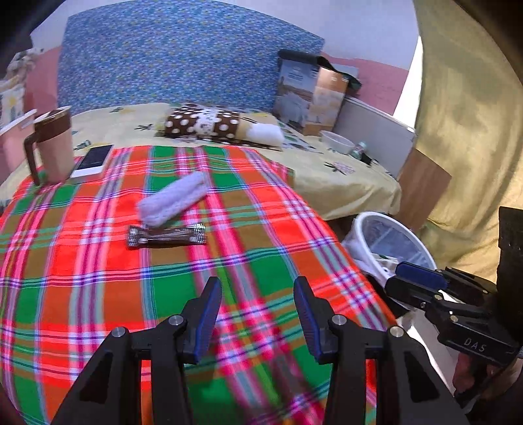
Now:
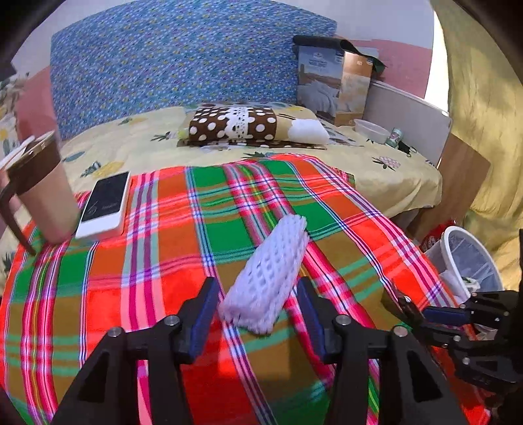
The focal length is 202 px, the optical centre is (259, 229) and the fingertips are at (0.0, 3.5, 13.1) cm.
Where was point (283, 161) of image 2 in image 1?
[221, 148]
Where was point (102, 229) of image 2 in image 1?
[90, 173]
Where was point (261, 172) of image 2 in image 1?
[199, 152]
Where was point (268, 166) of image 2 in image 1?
[207, 149]
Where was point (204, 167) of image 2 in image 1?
[164, 146]
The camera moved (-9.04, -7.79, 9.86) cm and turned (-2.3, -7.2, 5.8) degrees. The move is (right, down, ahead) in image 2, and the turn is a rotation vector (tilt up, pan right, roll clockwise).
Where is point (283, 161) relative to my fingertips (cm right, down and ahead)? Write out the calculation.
Match in image 1: (221, 148)
Lens distortion: too large to triangulate
Depth by eye ≈ 31.9 cm
Right of the camera ≈ 3.9 cm
Down from the camera ≈ -11.3 cm
Offset = (right, down, depth) - fingertips = (3.9, -11.3, 31.9) - (0.0, 3.5, 13.1) = (3.9, -14.8, 18.8) cm
If I closed now, would that point be between the fingertips? no
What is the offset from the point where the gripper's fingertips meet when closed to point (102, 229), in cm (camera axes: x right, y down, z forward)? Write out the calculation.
Match in image 1: (90, 173)
Lens distortion: too large to triangulate
Depth by eye ≈ 18.0 cm
Right of the camera ≈ -18.0 cm
Down from the camera ≈ 0.0 cm
Offset = (right, down, depth) - fingertips = (-18.0, 0.0, 18.0) - (0.0, 3.5, 13.1) = (-18.0, -3.5, 4.9) cm
If I closed now, would that point be between the fingertips? no
